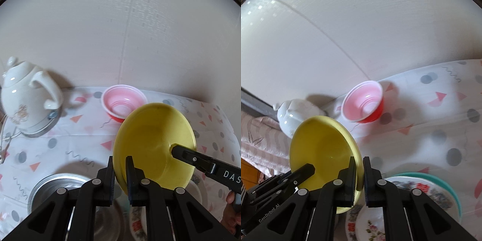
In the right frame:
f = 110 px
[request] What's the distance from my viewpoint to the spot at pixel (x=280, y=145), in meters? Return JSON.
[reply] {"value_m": 0.498}
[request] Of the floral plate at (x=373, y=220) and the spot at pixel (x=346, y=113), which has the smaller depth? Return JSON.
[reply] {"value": "floral plate at (x=373, y=220)"}
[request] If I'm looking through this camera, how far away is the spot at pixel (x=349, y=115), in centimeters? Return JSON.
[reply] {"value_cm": 28.6}
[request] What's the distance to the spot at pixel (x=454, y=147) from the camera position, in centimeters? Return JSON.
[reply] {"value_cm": 14.3}
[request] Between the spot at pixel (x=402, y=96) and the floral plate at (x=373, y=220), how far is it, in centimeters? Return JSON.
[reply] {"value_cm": 27.3}
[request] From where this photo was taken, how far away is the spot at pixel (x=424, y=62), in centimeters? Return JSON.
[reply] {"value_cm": 26.1}
